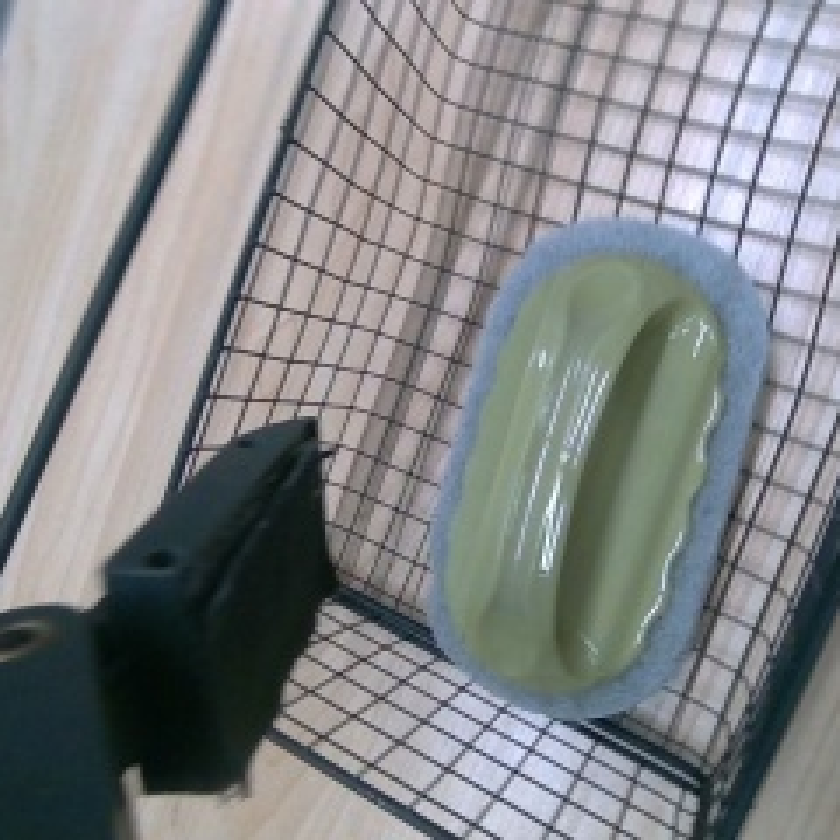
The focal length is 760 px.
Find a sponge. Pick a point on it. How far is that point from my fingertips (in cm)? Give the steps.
Where the fingertips would meet: pixel (576, 470), depth ≈ 11.4 cm
Sponge: pixel (617, 379), depth ≈ 18.7 cm
Ahead = object depth - fingertip depth = 18.7 - 11.4 = 7.3 cm
Right of the fingertips ≈ 1.7 cm
Down from the fingertips ≈ -1.8 cm
Total distance = √(ahead² + right² + down²) = √(7.3² + 1.7² + (-1.8)²) = 7.7 cm
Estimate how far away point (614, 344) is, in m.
0.186
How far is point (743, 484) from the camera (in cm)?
21.3
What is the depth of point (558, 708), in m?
0.201
